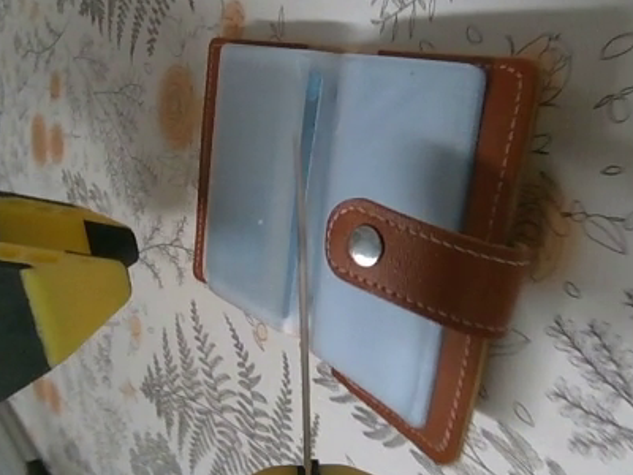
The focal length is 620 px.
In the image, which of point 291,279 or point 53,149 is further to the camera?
point 53,149

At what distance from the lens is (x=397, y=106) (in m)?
0.165

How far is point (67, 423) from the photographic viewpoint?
1.524 ft

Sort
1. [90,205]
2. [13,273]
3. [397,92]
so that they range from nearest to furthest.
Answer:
[397,92]
[13,273]
[90,205]

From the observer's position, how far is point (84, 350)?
42.0 cm

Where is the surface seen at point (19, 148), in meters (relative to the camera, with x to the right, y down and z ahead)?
(-0.241, -0.073, 0.496)

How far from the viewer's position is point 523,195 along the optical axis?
16.1 cm

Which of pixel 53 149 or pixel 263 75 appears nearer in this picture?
pixel 263 75

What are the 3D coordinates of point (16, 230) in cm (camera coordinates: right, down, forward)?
(-12.4, -0.3, 25.1)

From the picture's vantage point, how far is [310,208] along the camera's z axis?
202 mm

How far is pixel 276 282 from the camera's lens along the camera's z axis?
219 millimetres

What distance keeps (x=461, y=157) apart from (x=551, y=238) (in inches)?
1.23

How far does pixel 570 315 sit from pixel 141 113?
246 mm

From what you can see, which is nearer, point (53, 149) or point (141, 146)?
point (141, 146)

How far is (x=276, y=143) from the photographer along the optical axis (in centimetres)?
21.3

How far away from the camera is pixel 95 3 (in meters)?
0.358

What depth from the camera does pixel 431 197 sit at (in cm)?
15.8

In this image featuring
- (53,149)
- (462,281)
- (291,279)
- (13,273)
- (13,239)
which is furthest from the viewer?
(53,149)

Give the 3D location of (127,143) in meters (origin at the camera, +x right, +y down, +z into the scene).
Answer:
(-0.104, -0.052, 0.339)

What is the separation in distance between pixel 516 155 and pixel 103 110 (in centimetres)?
28.6

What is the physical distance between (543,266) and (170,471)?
251 millimetres

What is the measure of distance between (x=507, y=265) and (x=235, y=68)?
13.6 cm

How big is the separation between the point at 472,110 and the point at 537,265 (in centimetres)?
4.4
